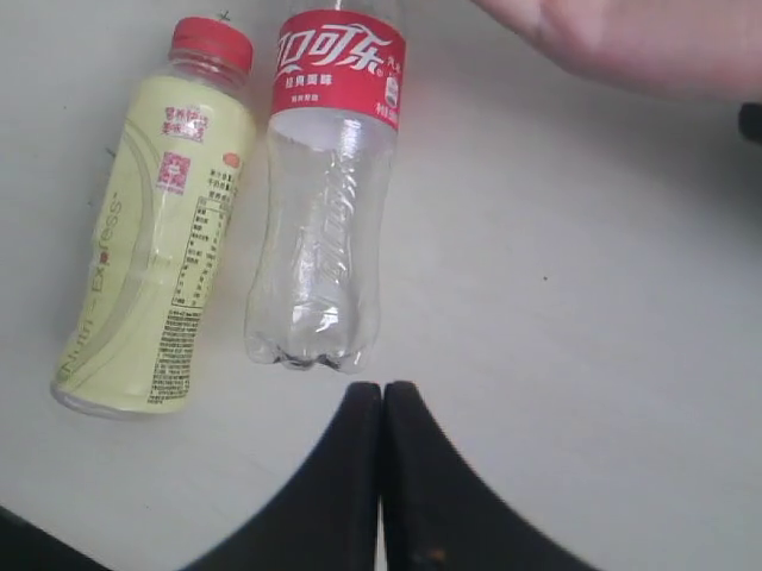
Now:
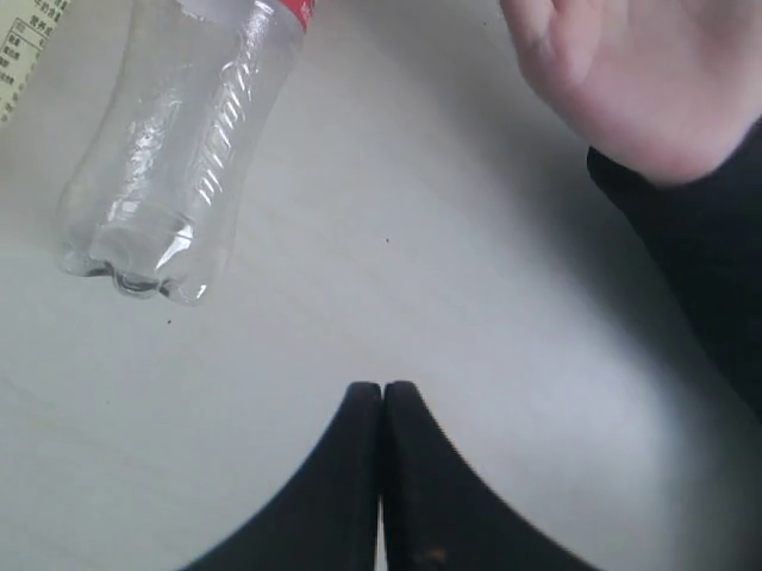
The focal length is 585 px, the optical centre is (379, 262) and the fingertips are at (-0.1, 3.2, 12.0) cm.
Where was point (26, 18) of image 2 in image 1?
[206, 194]
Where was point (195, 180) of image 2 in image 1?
[329, 268]
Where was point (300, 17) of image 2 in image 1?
[380, 117]
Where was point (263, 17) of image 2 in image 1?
[354, 132]
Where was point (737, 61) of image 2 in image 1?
out of view
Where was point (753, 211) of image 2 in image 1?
out of view
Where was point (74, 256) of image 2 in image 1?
[264, 350]
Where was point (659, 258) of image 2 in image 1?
out of view
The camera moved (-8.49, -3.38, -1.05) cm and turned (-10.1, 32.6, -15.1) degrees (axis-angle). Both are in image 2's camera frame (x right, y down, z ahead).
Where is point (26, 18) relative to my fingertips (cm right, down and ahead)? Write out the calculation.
In image 1: (206, 194)
Lens distortion: small
With the camera's turn undone = (206, 194) rotated by (10.1, -32.6, 15.1) degrees = (-258, -100)
Disparity in x = -258 - 26 = -284 px
Pixels from centre = -258 - 379 = -637 px
Depth = (focal length × move right - pixels from centre × move ahead) / disparity = (585 × (-8.49) - (-637) × (-1.05)) / (-284) = (-4966.65 - 668.85) / (-284) = -5635.5 / (-284) = 19.8 cm
Right of the camera ≈ -11.7 cm
Down from the camera ≈ -8.2 cm
From the fingertips = (right, down, depth) - fingertips = (-11.7, -8.2, 19.8) - (-0.1, 3.2, 12.0) = (-11.6, -11.4, 7.8) cm
Would the fingertips close on that exact spot? no
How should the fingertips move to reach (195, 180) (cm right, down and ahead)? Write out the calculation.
In image 1: (329, 268)
Lens distortion: small
With the camera's turn undone = (329, 268) rotated by (10.1, -32.6, 15.1) degrees = (-54, 80)
Disparity in x = -54 - 195 = -249 px
Pixels from centre = -54 - 379 = -433 px
Depth = (focal length × move right - pixels from centre × move ahead) / disparity = (585 × (-8.49) - (-433) × (-1.05)) / (-249) = (-4966.65 - 454.65) / (-249) = -5421.3 / (-249) = 21.8 cm
Right of the camera = (x - centre x) × depth / focal length = (195 - 379) × 21.8 / 585 = -6.9 cm
Down from the camera = (y - centre y) × depth / focal length = (180 - 262) × 21.8 / 585 = -3.1 cm
From the fingertips = (right, down, depth) - fingertips = (-6.9, -3.1, 21.8) - (-0.1, 3.2, 12.0) = (-6.8, -6.3, 9.8) cm
Would the fingertips close on that exact spot? no
